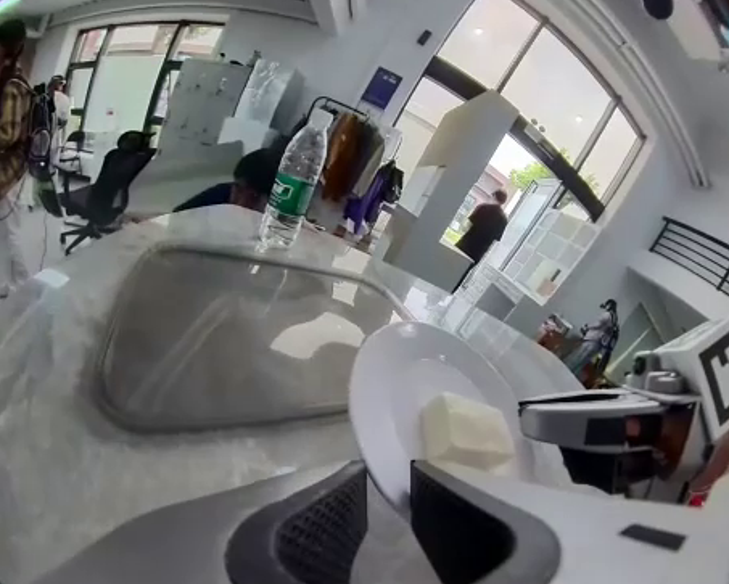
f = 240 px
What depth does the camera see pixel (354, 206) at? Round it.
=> About 278 centimeters from the camera.
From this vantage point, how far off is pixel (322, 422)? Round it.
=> Depth: 17 centimeters.
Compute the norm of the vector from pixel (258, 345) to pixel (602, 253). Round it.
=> approx 494 centimeters
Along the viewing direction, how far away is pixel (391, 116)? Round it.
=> 264 centimeters from the camera.
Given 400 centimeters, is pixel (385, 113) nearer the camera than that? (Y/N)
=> Y
